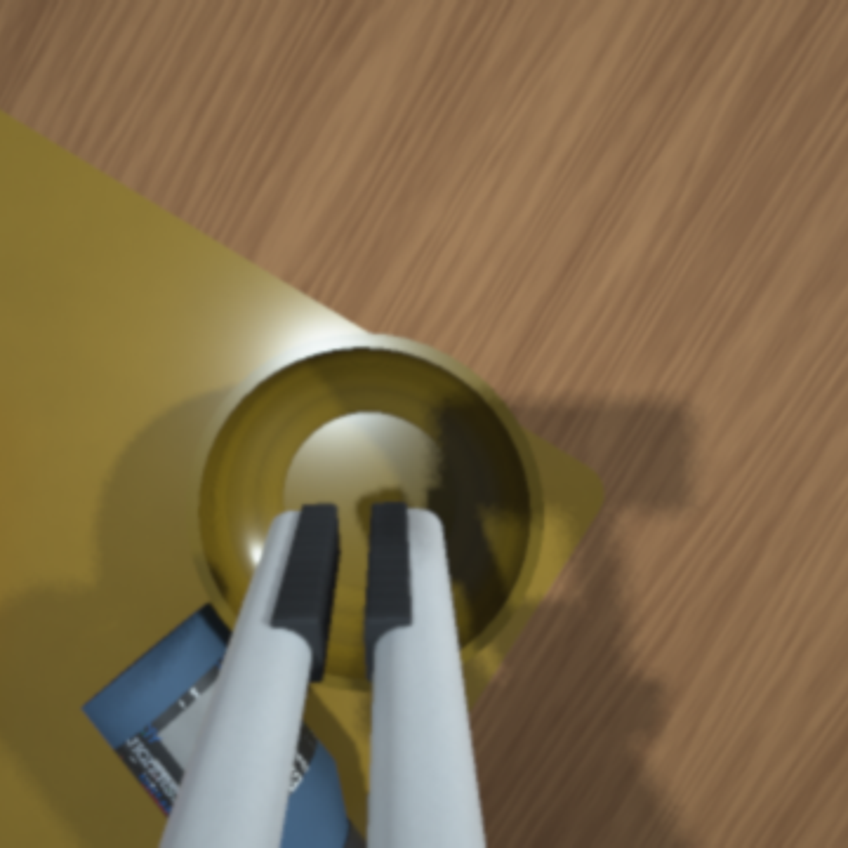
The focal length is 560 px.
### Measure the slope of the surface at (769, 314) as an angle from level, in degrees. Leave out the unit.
0

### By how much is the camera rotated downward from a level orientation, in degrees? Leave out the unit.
88

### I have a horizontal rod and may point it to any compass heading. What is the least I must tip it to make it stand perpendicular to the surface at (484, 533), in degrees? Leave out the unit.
53

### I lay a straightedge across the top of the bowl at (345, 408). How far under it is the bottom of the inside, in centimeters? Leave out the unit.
2.5

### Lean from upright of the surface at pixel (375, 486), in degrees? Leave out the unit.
90

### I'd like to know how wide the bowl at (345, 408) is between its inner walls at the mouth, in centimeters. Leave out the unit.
9.7

